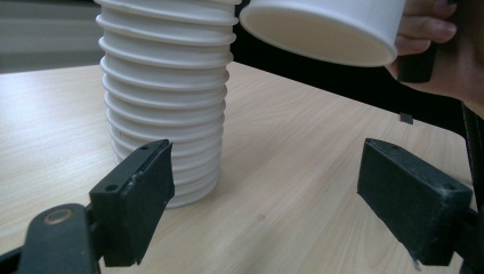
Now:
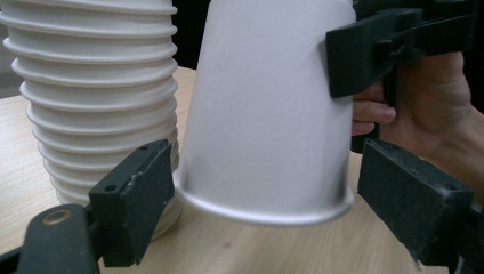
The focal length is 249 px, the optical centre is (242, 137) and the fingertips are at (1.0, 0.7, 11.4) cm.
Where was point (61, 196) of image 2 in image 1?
[116, 159]
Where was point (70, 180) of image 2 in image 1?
[125, 145]
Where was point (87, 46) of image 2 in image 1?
[164, 26]
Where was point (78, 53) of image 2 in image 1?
[156, 31]
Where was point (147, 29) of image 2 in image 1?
[213, 16]
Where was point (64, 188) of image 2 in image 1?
[120, 152]
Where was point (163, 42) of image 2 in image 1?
[224, 30]
